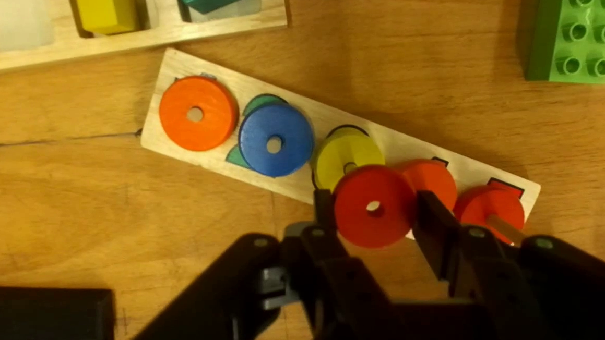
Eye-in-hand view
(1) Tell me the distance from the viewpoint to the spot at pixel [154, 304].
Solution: Looks like 9 in.
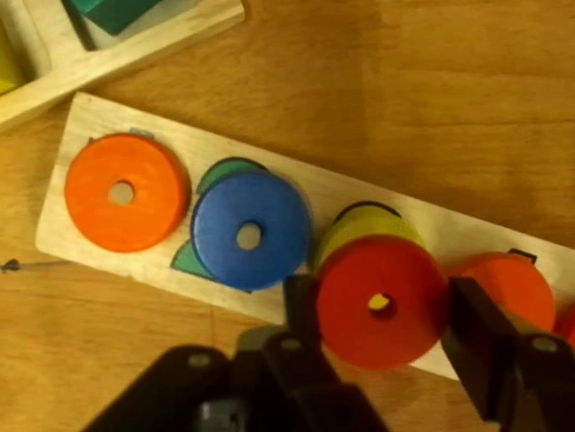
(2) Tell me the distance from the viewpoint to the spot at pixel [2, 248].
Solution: Looks like 8 in.
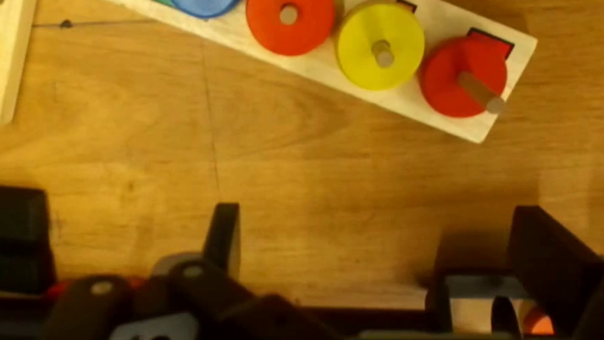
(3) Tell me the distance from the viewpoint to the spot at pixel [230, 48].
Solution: Looks like 10 in.
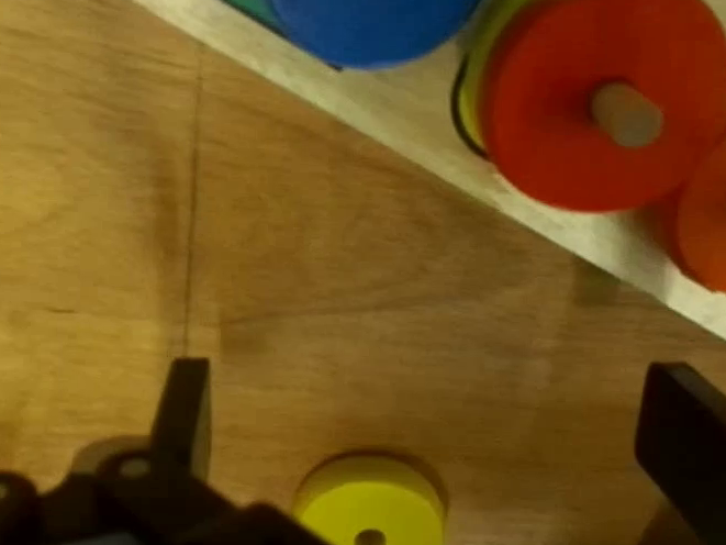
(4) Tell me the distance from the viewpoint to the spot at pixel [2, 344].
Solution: Looks like 7 in.
